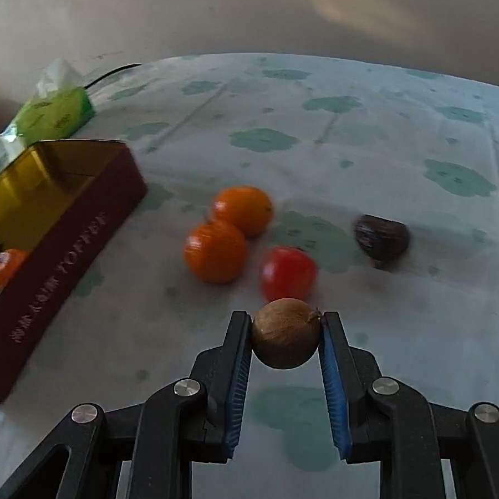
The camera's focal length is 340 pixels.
**Question:** If you scanned the image starting at its left edge, which would you reach last, the red tomato @ <286, 270> or the dark wrinkled fruit @ <382, 240>?
1. the dark wrinkled fruit
2. the red tomato
**Answer:** 1. the dark wrinkled fruit

**Question:** From the camera's view, does putting your hand on the left side of the dark wrinkled fruit @ <382, 240> and pushing move the dark wrinkled fruit @ <382, 240> toward the red tomato @ <286, 270>?
1. yes
2. no
**Answer:** 2. no

**Question:** Suppose a radar at the camera lens pinged once. Would the echo off the red tomato @ <286, 270> arrive before the echo off the small brown round fruit @ <286, 330>?
1. yes
2. no
**Answer:** 2. no

